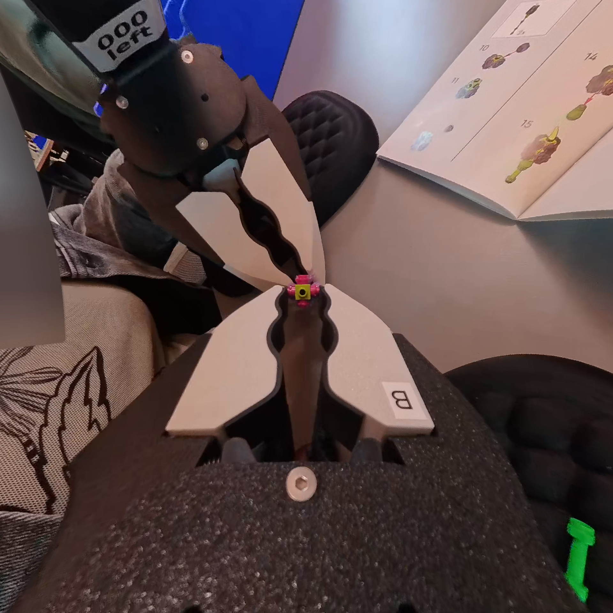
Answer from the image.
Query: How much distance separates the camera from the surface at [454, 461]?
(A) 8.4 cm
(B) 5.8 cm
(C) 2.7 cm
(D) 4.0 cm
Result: B
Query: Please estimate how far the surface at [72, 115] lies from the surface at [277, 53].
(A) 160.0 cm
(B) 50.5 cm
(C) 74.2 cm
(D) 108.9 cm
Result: C
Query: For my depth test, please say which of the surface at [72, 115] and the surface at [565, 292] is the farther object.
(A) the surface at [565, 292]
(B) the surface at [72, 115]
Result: B
